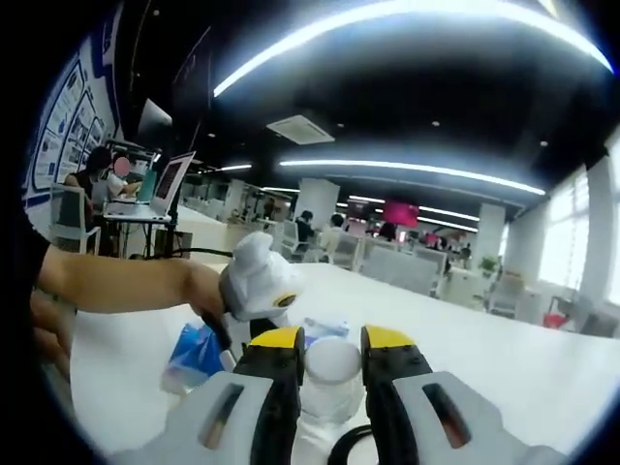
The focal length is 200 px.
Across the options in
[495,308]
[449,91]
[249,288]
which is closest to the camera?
[249,288]

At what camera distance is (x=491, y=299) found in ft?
7.088

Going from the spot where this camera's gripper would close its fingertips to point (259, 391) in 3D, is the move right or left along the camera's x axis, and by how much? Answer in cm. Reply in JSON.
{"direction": "left", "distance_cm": 3.5}

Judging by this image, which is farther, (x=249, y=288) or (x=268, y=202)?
(x=268, y=202)

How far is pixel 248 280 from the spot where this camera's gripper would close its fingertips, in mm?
106

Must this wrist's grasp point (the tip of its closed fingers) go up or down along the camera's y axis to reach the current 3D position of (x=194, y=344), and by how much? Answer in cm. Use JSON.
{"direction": "down", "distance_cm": 9.5}

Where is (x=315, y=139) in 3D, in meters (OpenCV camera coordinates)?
(-0.304, -1.832, 3.600)

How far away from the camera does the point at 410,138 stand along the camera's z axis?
288.7cm

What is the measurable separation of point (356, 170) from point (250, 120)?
2805 millimetres

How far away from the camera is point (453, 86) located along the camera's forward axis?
4.845 feet

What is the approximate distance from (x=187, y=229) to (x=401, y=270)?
1.896 meters

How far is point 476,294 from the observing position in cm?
242.7

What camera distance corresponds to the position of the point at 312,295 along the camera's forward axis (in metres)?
0.637

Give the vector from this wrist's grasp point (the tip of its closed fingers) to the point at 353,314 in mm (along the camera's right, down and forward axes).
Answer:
(51, 169, 428)

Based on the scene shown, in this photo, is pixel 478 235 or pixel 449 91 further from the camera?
pixel 478 235

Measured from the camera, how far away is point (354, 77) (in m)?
1.865

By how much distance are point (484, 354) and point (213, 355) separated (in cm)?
59.3

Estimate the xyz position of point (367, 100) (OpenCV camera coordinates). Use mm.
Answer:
(476, -1781, 2259)

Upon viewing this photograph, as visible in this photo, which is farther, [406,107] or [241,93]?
[241,93]

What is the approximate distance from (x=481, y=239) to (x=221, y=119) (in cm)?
676.8

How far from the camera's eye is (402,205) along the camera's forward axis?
3320 millimetres

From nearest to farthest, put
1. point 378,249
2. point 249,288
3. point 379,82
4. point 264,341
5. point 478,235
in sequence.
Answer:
1. point 264,341
2. point 249,288
3. point 378,249
4. point 379,82
5. point 478,235

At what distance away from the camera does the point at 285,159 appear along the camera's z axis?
5.051 metres

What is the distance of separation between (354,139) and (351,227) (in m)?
1.704

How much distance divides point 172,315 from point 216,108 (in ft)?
13.325

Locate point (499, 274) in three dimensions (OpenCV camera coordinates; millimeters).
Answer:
(2626, 610, 2386)

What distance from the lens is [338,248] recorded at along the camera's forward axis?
136.44 inches
